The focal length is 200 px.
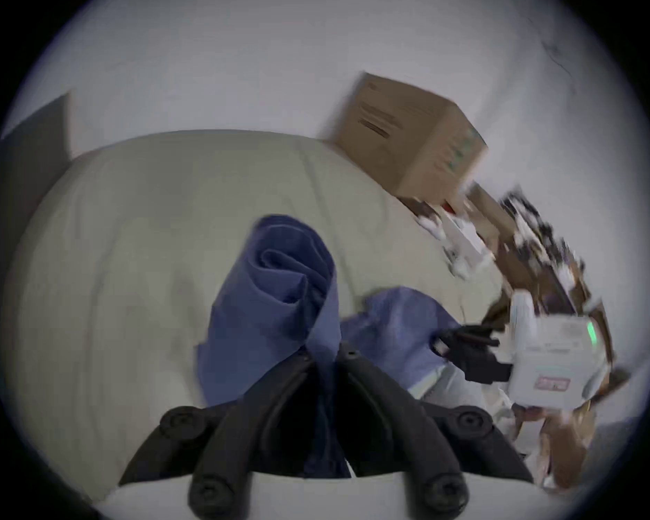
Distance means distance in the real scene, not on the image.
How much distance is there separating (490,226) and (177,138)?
1996mm

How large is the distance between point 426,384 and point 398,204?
66.2 cm

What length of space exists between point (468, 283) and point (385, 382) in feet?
2.21

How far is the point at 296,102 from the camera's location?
80.9cm

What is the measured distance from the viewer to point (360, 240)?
0.48 meters

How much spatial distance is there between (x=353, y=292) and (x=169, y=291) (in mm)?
319

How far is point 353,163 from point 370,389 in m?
1.00

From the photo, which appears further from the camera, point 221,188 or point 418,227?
point 418,227

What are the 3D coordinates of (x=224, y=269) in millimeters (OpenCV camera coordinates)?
(-167, 15, 302)

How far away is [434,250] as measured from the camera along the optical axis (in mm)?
599

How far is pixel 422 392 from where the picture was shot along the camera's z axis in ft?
0.90

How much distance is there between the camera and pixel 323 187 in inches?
23.93

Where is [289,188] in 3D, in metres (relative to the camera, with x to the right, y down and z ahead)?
(-0.102, -0.202, 0.532)

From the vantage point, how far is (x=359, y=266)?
16.28 inches

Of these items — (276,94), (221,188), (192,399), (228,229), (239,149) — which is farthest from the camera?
(276,94)

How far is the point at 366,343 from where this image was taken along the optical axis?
0.950 ft

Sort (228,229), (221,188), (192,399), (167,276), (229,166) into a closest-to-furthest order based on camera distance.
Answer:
(192,399) → (167,276) → (228,229) → (221,188) → (229,166)

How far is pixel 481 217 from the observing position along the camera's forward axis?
3.824 ft

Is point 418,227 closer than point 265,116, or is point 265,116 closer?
point 418,227

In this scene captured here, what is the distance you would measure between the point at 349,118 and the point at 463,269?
889 millimetres

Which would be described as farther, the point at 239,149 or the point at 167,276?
the point at 239,149

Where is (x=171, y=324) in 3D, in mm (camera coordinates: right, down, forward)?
(-215, 89, 212)

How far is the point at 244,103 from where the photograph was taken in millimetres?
698
